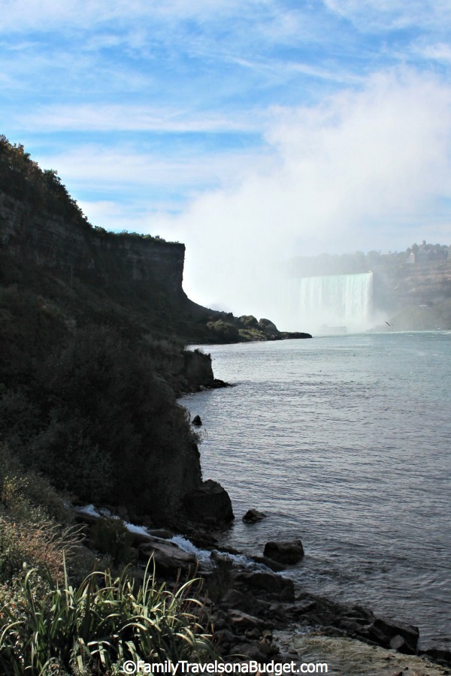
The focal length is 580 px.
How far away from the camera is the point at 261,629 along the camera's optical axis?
8047 millimetres

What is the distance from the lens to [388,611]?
32.5 feet

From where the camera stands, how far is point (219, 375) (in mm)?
61875

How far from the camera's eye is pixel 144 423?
574 inches

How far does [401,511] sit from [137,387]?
7652mm

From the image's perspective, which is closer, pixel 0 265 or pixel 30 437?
pixel 30 437

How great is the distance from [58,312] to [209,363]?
28.9 metres

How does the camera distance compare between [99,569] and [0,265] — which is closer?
[99,569]

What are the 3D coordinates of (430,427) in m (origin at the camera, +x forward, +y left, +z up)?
(27.53, -9.70, -4.22)

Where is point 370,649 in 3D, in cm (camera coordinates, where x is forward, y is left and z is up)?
(799, -200, -428)

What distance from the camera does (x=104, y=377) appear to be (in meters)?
14.2

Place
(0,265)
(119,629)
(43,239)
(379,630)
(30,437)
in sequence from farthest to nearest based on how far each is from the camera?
(43,239), (0,265), (30,437), (379,630), (119,629)

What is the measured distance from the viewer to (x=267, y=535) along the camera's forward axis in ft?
45.8

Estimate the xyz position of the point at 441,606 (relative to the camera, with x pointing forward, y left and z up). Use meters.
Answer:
(10.02, -3.72, -4.63)

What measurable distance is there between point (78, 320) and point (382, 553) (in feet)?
86.3

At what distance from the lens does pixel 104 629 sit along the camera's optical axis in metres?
5.03

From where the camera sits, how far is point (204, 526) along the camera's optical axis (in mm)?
14398

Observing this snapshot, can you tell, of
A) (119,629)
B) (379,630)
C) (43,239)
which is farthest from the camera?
(43,239)

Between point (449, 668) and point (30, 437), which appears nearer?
point (449, 668)

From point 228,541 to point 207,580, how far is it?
12.4 feet

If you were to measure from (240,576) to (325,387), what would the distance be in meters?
36.6

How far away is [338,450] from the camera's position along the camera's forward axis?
23.1m

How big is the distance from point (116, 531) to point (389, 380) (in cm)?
4287
